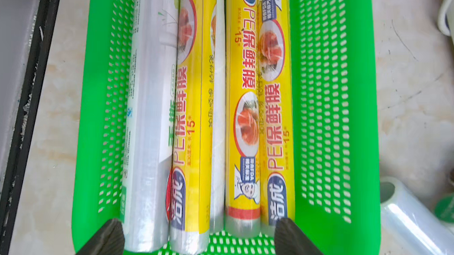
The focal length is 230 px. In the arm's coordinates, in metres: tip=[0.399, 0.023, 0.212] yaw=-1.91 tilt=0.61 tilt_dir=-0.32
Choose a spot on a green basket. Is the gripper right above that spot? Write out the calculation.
Green basket: at (328, 86)
Going straight down, the gripper lands at: (198, 180)
Error right in the image: about 0.139 m
Error up in the image: about 0.087 m
Image right, in the arm's axes = (cos(yaw), sin(yaw)) = (cos(-1.91), sin(-1.91)) = (-0.333, -0.943)
Image up, in the arm's axes = (-sin(yaw), cos(yaw)) = (0.943, -0.333)
Move = error right * image right + error up * image up = 0.139 * (-0.333, -0.943) + 0.087 * (0.943, -0.333) = (0.036, -0.160) m
Target = tip + move = (0.399, 0.023) + (0.036, -0.160) = (0.435, -0.137) m
Length of the move = sqrt(0.036^2 + (-0.160)^2) = 0.164 m
Lined up (within 0.02 m)? 0.164 >= 0.02, so no
